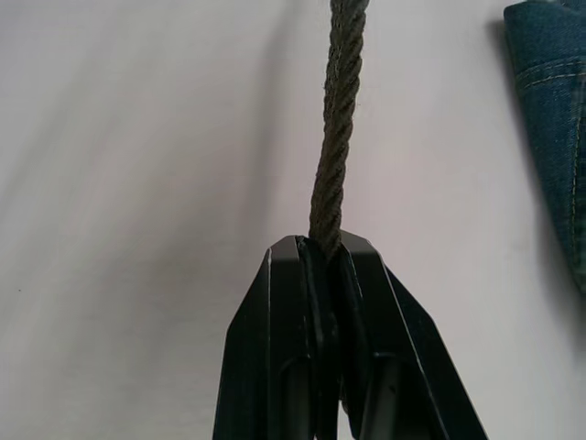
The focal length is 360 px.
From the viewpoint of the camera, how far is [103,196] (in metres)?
0.169

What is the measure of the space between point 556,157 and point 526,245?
0.153ft

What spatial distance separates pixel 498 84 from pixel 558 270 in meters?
0.100

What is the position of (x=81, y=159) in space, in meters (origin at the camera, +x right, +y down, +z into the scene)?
(-0.102, -0.026, 0.174)

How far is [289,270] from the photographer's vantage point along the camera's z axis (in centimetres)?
7.0

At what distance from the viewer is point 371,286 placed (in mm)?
66

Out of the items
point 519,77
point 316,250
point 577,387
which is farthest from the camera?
point 519,77

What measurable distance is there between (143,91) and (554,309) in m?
0.225

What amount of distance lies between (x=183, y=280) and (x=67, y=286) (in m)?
0.053

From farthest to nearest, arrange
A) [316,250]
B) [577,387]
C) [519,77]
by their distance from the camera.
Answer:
[519,77], [577,387], [316,250]

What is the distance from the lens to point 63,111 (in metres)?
0.180

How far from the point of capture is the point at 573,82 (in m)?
0.174

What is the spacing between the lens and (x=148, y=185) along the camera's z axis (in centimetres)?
17.1

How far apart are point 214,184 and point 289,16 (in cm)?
10.2

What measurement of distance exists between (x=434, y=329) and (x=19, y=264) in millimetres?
177

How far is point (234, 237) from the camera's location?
0.164 m

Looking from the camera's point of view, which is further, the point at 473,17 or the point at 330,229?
the point at 473,17

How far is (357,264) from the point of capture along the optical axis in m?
0.071

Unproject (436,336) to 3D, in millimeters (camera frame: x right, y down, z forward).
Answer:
(25, 21, 61)

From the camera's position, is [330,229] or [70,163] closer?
[330,229]

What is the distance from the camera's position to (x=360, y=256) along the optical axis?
0.073 metres

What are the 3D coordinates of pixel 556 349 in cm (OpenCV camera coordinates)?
(11.9, 6.1, 15.6)

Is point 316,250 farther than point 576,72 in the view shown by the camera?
No
